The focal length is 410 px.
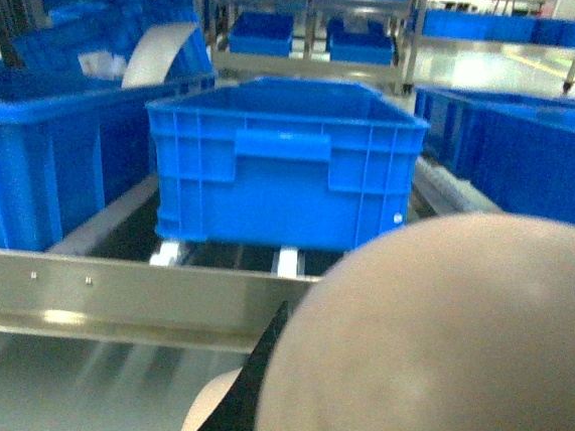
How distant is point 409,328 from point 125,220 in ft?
1.68

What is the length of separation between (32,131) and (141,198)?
0.617ft

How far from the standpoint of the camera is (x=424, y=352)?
0.06 meters

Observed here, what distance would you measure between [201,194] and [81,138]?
0.16m

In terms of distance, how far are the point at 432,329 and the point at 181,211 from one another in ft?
1.53

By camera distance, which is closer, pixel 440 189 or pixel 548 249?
pixel 548 249

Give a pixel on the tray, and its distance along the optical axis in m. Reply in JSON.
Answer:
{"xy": [286, 190], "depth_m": 0.483}

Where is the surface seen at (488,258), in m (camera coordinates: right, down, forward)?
(0.035, 0.008, 0.070)

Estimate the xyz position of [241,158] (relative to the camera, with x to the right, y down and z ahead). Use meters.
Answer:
(-0.054, -0.066, 0.472)

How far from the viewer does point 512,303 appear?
0.06 metres

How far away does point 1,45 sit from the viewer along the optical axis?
926 mm

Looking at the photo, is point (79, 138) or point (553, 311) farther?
point (79, 138)

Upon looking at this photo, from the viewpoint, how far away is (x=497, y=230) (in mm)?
76

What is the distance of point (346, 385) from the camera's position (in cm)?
6.4

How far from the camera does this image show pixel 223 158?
18.57 inches

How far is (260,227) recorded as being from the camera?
501mm

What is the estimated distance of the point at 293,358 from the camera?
0.246ft
